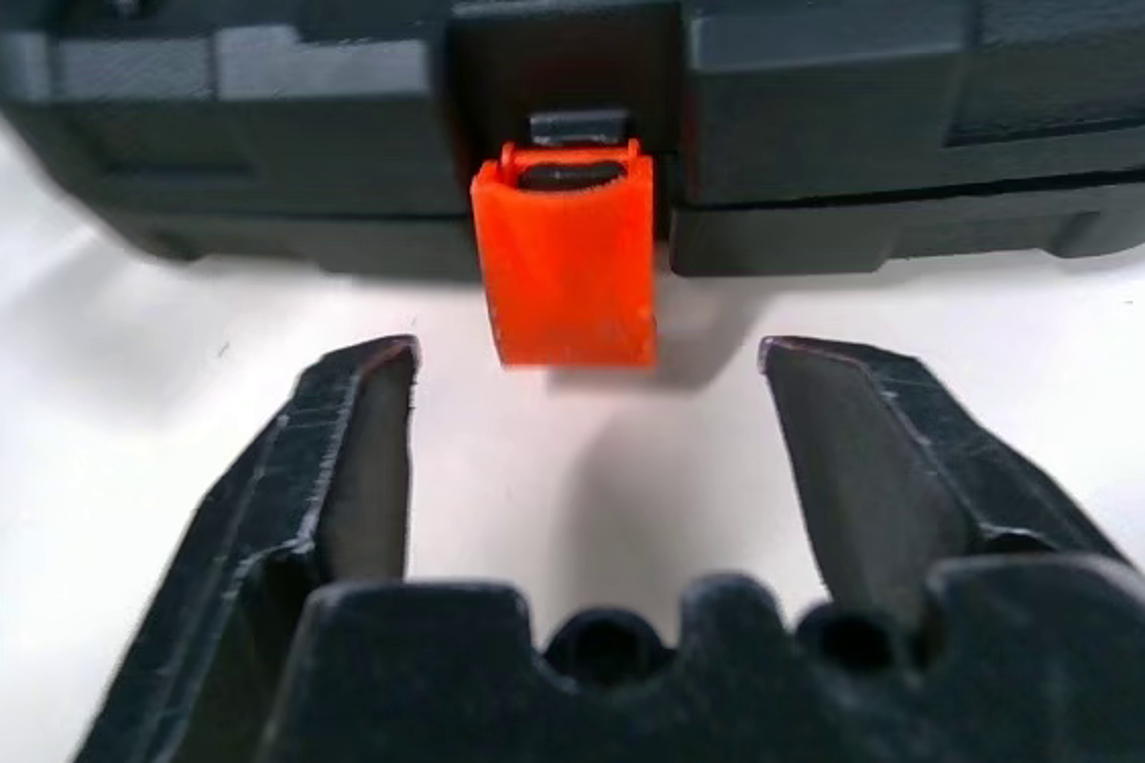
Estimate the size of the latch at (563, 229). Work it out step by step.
Physical size: about 3.6 cm
Opposite edges: (561, 147), (567, 368)
Apparent size = sqrt((567 - 561)^2 + (368 - 147)^2) = 221 px
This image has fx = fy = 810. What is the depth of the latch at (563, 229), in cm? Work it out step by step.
Depth = focal length * physical size / apparent size = 810 * 3.6 / 221 = 13.2 cm
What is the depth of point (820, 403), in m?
0.10
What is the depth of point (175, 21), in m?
0.13
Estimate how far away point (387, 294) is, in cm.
17.0
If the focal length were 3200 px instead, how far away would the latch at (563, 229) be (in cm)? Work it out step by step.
Depth = focal length * physical size / apparent size = 3200 * 3.6 / 221 = 52.1 cm
